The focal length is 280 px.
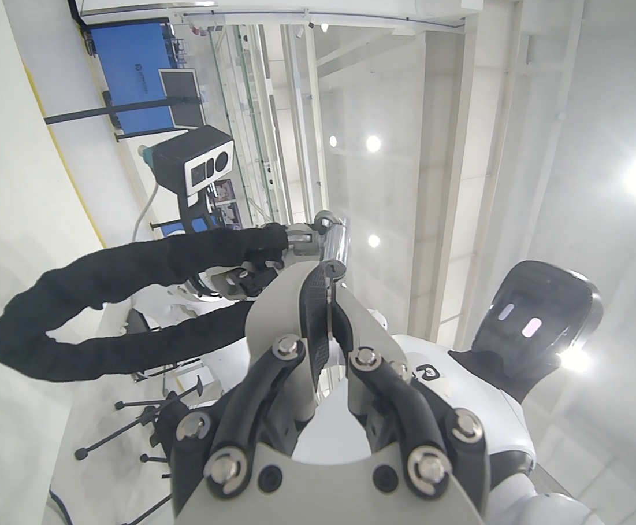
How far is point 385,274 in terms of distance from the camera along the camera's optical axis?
5836 mm

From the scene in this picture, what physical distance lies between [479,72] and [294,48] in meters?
2.81

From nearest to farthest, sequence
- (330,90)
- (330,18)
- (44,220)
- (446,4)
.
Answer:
1. (44,220)
2. (446,4)
3. (330,18)
4. (330,90)

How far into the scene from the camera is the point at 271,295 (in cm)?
11.3

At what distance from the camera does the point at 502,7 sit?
325.5 centimetres

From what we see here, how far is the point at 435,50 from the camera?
3.98 meters

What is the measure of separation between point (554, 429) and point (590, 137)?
4384 mm

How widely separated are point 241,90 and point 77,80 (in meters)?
2.65

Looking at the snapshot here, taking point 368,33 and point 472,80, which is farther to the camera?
point 368,33

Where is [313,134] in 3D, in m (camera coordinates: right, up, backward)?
(-0.081, 2.343, -5.201)

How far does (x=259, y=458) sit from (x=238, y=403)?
0.02 m

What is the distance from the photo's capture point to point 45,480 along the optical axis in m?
0.24

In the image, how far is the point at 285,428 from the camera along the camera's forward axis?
0.270 ft

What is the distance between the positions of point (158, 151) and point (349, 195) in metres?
5.77

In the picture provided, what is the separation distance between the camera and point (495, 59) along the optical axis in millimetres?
3492

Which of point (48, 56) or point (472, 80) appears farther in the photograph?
point (472, 80)

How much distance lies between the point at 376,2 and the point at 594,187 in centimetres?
365.4

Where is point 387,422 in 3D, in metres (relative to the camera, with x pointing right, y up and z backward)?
(0.019, -0.044, -0.072)

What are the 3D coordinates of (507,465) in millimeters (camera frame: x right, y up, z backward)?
(262, -280, -336)

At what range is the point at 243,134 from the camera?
5362 millimetres

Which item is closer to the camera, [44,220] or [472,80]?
[44,220]

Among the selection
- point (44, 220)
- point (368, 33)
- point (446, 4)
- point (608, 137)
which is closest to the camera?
point (44, 220)

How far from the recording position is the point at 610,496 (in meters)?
3.05
